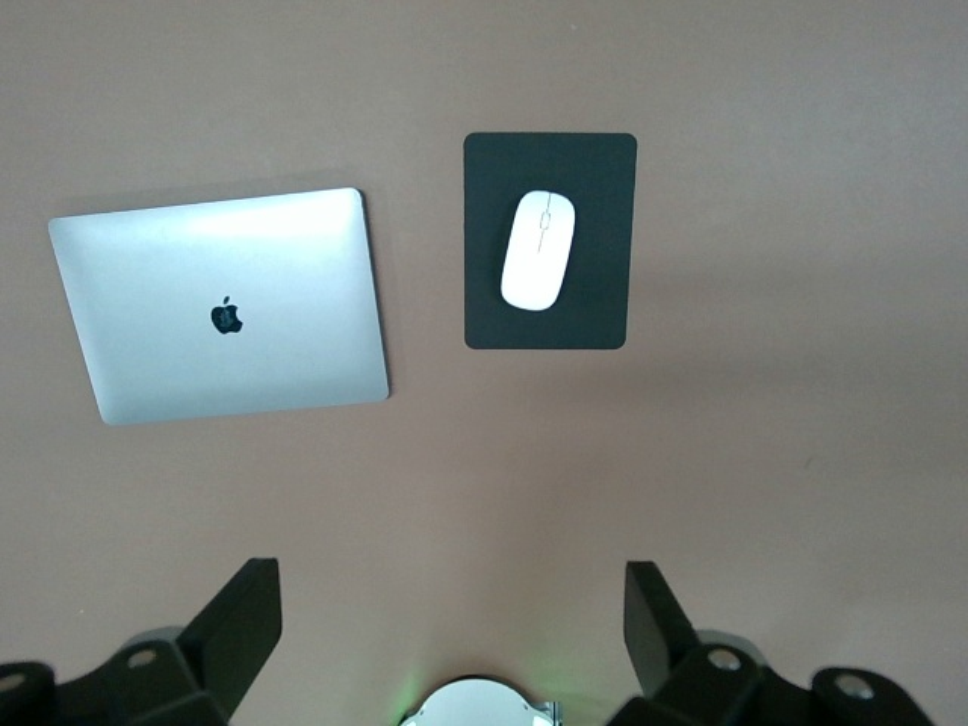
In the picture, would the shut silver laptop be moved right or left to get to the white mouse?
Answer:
right
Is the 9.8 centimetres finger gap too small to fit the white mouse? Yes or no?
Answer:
no
